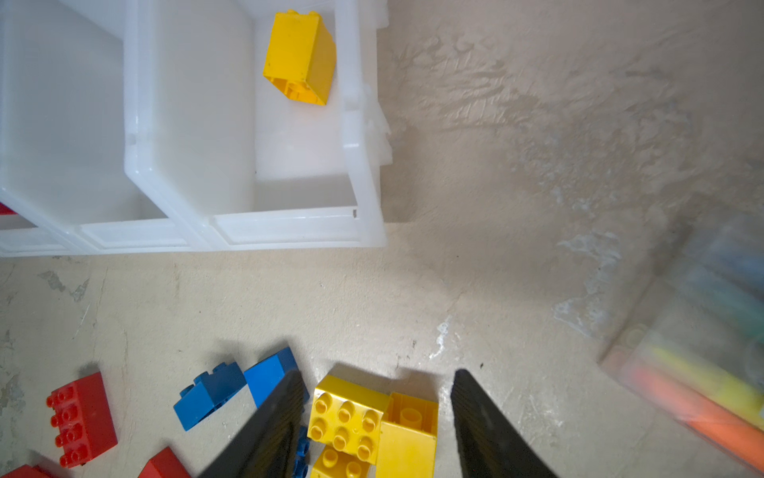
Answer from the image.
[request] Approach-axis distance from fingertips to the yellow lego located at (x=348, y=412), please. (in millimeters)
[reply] Around 43 mm forward.
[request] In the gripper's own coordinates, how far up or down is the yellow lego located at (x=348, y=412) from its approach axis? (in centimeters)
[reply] The up/down offset of the yellow lego located at (x=348, y=412) from the tool axis, in the tool frame, is 8.2 cm down.
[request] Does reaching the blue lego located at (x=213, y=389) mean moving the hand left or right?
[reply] Left, I think.
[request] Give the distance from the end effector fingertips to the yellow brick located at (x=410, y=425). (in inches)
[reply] The yellow brick located at (x=410, y=425) is 3.4 in away.
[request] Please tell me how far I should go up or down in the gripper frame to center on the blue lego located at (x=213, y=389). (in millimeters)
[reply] The TCP, moving up or down in gripper coordinates to center on the blue lego located at (x=213, y=389), needs to go 89 mm down.
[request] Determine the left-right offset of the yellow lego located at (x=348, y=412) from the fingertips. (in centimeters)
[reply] Looks like 1.7 cm to the left.
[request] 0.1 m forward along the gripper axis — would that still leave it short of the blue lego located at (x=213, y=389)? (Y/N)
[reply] N.
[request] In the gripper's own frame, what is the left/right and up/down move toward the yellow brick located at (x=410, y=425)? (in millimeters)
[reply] To center the yellow brick located at (x=410, y=425) on the tool axis, the gripper moves 20 mm to the right and 77 mm down.
